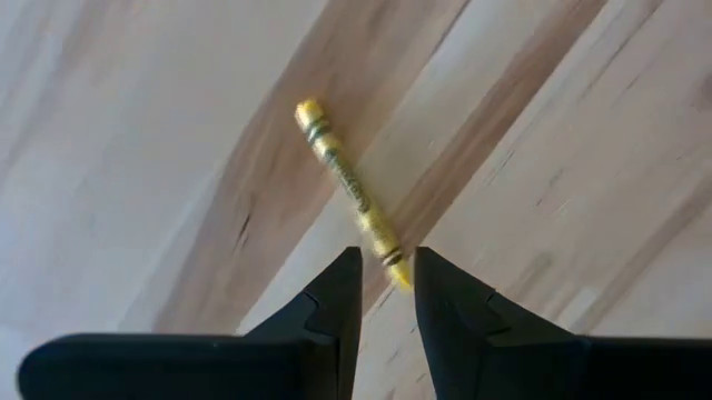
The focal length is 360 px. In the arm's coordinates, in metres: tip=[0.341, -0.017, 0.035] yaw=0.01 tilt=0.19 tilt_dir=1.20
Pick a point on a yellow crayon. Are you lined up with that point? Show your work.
Yellow crayon: at (325, 143)
Where the gripper would land: (375, 229)
Offset right in the image ≈ -0.021 m
Offset up in the image ≈ 0.036 m
Image right, in the arm's axes = (cos(yaw), sin(yaw)) = (cos(0.01), sin(0.01)) = (1.000, 0.010)
Image up, in the arm's axes = (-sin(yaw), cos(yaw)) = (-0.010, 1.000)
Move = offset right × image right + offset up × image up = -0.021 × (1.000, 0.010) + 0.036 × (-0.010, 1.000) = (-0.021, 0.036) m
Goal = tip + move = (0.341, -0.017) + (-0.021, 0.036) = (0.320, 0.019) m
Length of the move = √((-0.021)² + 0.036²) = 0.042 m
Lined up (within 0.02 m)? 0.042 ≥ 0.02, so no
